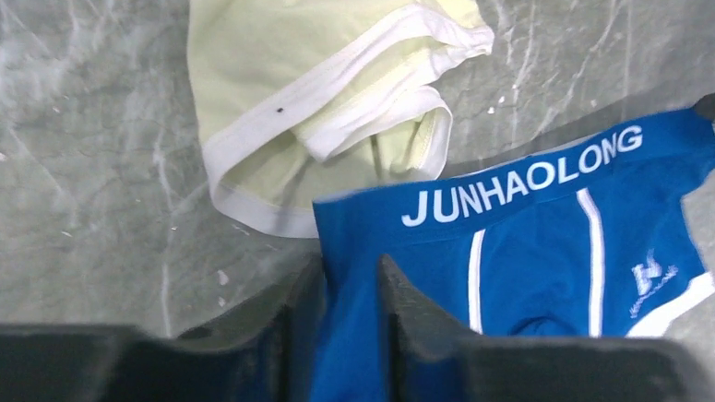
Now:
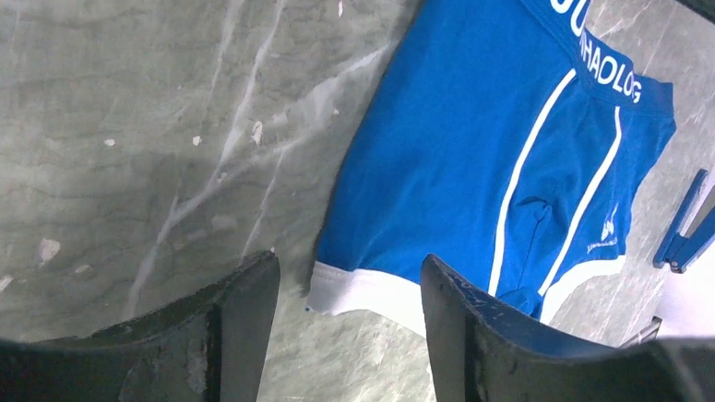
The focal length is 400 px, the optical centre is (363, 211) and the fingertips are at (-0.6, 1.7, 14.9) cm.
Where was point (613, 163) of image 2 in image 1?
[611, 238]
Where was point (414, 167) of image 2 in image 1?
out of view
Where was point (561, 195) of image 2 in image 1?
[554, 302]
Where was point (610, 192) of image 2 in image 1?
[628, 258]
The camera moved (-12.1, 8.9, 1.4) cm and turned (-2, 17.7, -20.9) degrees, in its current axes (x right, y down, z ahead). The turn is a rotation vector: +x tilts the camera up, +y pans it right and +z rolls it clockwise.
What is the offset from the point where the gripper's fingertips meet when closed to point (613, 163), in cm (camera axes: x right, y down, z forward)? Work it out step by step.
Same point in image 1: (611, 238)
Lens distortion: small
Corrected for the turn = (611, 238) rotated by (2, -17.7, 20.9) degrees = (446, 277)
Disparity in x = 446 - 613 = -167 px
Pixels from centre = 446 - 363 = 83 px
Depth = (focal length * move right - pixels from centre * move ahead) / disparity = (400 * (-12.1) - 83 * 1.4) / (-167) = (-4840 - 116.2) / (-167) = -4956.2 / (-167) = 29.7 cm
Right of the camera ~ 18.8 cm
Down from the camera ~ -3.6 cm
Offset = (right, down, depth) - fingertips = (18.8, -3.6, 29.7) - (-0.6, 1.7, 14.9) = (19.4, -5.3, 14.8) cm
Between the fingers? no
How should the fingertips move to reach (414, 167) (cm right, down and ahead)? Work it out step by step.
Same point in image 1: out of view, so can't triangulate
Depth by eye ~ 17.1 cm
Right of the camera = (x - centre x) * depth / focal length = (414 - 363) * 17.1 / 400 = 2.2 cm
Down from the camera = (y - centre y) * depth / focal length = (167 - 211) * 17.1 / 400 = -1.9 cm
Offset = (right, down, depth) - fingertips = (2.2, -1.9, 17.1) - (-0.6, 1.7, 14.9) = (2.8, -3.6, 2.2) cm
Between the fingers? no
